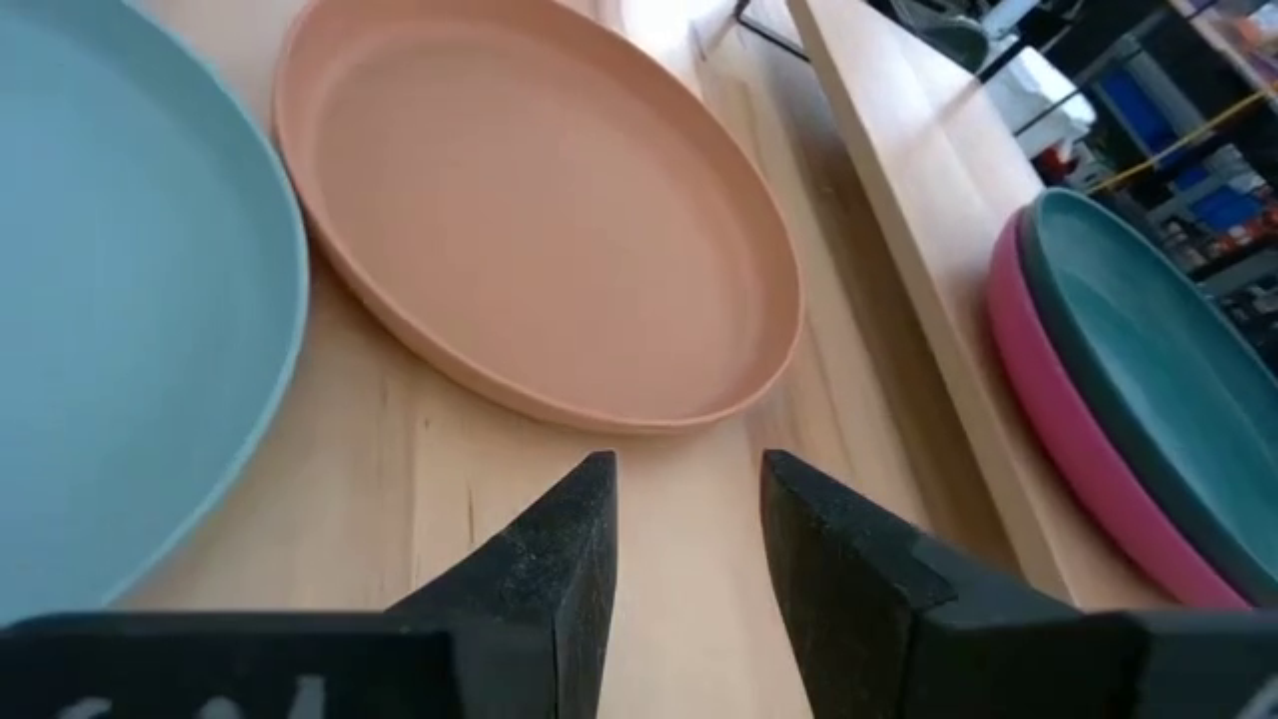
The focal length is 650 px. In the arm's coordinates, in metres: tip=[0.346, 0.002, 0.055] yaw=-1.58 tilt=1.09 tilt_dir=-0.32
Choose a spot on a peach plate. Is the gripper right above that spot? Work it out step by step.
Peach plate: pixel (540, 238)
Going straight down, the gripper lands at: (536, 587)
Gap right in the image: about -0.011 m
Gap up in the image: about 0.115 m
Image right, in the arm's axes = (cos(yaw), sin(yaw)) = (cos(-1.58), sin(-1.58)) = (-0.009, -1.000)
Image up, in the arm's axes = (-sin(yaw), cos(yaw)) = (1.000, -0.009)
Move = gap right * image right + gap up * image up = -0.011 * (-0.009, -1.000) + 0.115 * (1.000, -0.009) = (0.115, 0.010) m
New position = tip + move = (0.346, 0.002) + (0.115, 0.010) = (0.461, 0.012) m
Distance to move = sqrt(0.115^2 + 0.010^2) = 0.115 m
Lined up (within 0.02 m)? 0.115 >= 0.02, so no
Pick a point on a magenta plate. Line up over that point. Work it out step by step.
Magenta plate: pixel (1057, 380)
Going straight down, the gripper lands at: (536, 587)
Gap right in the image: about 0.140 m
Gap up in the image: about 0.068 m
Image right, in the arm's axes = (cos(yaw), sin(yaw)) = (cos(-1.58), sin(-1.58)) = (-0.009, -1.000)
Image up, in the arm's axes = (-sin(yaw), cos(yaw)) = (1.000, -0.009)
Move = gap right * image right + gap up * image up = 0.140 * (-0.009, -1.000) + 0.068 * (1.000, -0.009) = (0.067, -0.141) m
New position = tip + move = (0.346, 0.002) + (0.067, -0.141) = (0.413, -0.139) m
Distance to move = sqrt(0.067^2 + (-0.141)^2) = 0.156 m
Already lined up (within 0.02 m)? 0.156 >= 0.02, so no
